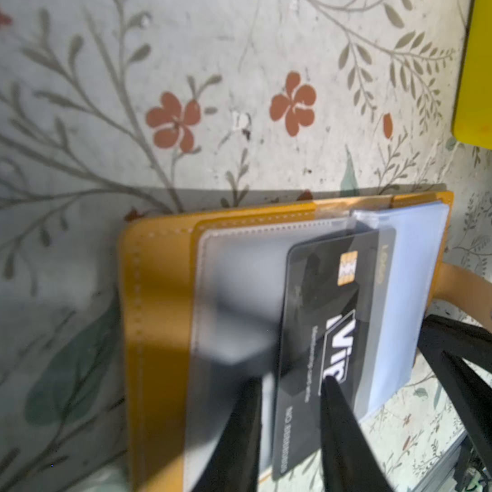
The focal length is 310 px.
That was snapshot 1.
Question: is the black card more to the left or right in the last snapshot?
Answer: right

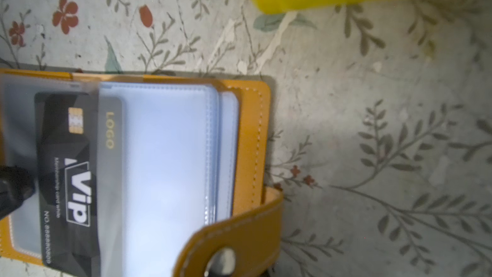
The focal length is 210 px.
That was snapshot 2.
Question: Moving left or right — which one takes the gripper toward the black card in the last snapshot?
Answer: left

